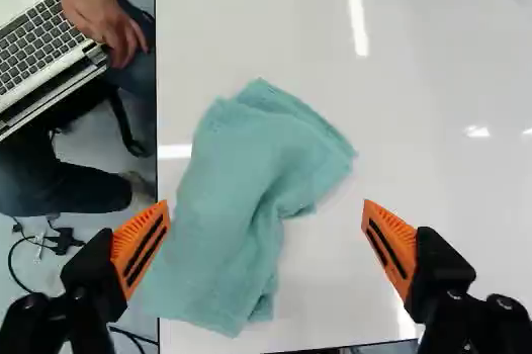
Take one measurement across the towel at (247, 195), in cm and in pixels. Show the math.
Physical size ≈ 24.1 cm
Edges: (180, 320), (299, 100)
Size in the image = √((299 − 180)² + (320 − 100)²) = 250 px
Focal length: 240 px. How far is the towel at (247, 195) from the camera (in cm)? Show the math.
Depth = focal length × physical size ÷ size in the image = 240 × 24.1 ÷ 250 = 23.1 cm
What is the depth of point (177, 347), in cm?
23.3
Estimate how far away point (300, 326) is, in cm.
23.3
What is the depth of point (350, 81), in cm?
28.2
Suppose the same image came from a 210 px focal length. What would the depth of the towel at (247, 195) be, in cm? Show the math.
Depth = focal length × physical size ÷ size in the image = 210 × 24.1 ÷ 250 = 20.2 cm
